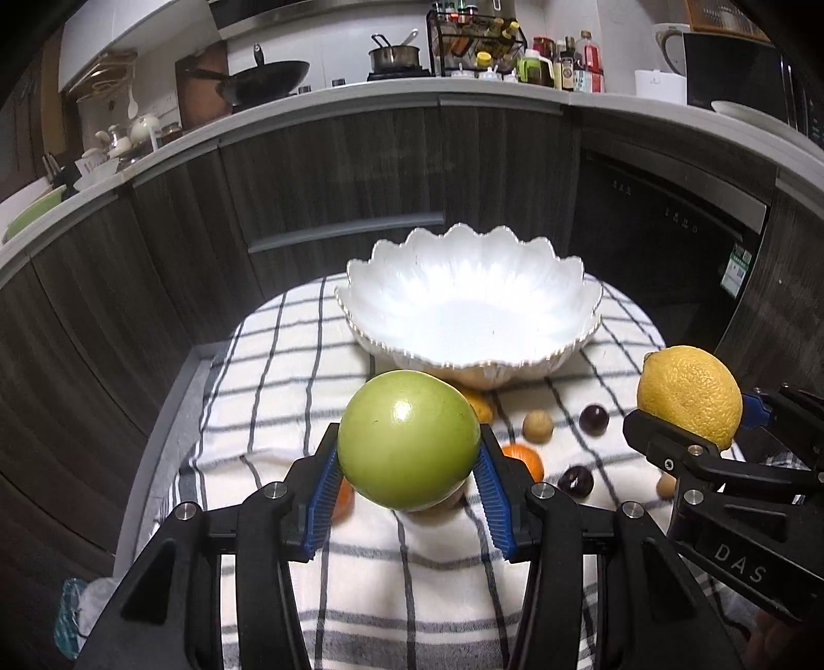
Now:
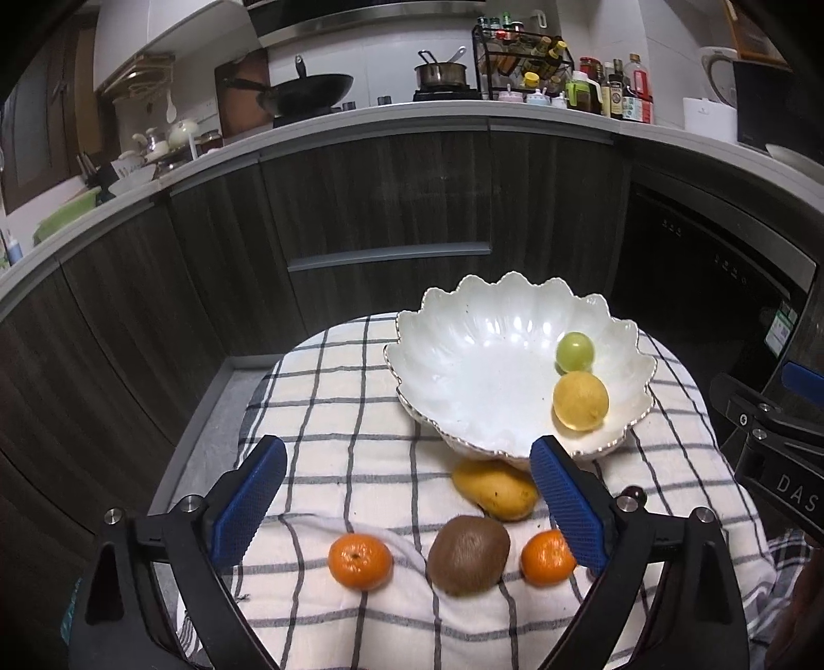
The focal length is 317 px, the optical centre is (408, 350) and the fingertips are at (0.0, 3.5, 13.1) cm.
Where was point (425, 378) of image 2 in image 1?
[378, 318]
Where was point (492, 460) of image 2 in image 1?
[443, 380]
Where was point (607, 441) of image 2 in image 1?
[555, 350]
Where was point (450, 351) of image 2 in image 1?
[403, 297]
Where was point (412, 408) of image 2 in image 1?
[361, 333]
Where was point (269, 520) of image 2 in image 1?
[231, 463]
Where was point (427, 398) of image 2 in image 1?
[379, 333]
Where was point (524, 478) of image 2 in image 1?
[473, 395]
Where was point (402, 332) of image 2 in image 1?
[353, 279]
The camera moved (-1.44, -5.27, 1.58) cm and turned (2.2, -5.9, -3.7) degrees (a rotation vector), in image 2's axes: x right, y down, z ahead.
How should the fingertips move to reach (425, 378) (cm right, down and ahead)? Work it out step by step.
Match in image 1: (378, 318)
Lens distortion: small
Corrected for the turn = (378, 318) rotated by (-2.2, 5.9, 3.7) degrees = (412, 330)
Shift in y = 330 - 378 = -48 px
Pixels from centre = 330 - 350 = -20 px
Depth = (focal length * move down - pixels from centre * move ahead) / shift = (317 * (-5.27) - (-20) * 1.58) / (-48) = (-1670.59 - (-31.6)) / (-48) = -1638.99 / (-48) = 34.1 cm
Right of the camera = (x - centre x) * depth / focal length = (425 - 408) * 34.1 / 317 = 1.8 cm
Down from the camera = (y - centre y) * depth / focal length = (378 - 350) * 34.1 / 317 = 3.0 cm
Offset = (right, down, depth) - fingertips = (1.8, 3.0, 34.1) - (0.0, 3.5, 13.1) = (1.8, -0.5, 21.0) cm
Between the fingers? no
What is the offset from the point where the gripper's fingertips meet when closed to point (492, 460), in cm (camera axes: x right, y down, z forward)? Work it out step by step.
Match in image 1: (443, 380)
Lens distortion: too large to triangulate
Depth: about 24.8 cm
Right of the camera: about 7.0 cm
Down from the camera: about 9.2 cm
Offset = (right, down, depth) - fingertips = (7.0, 9.2, 24.8) - (0.0, 3.5, 13.1) = (7.0, 5.7, 11.7) cm
Between the fingers? no
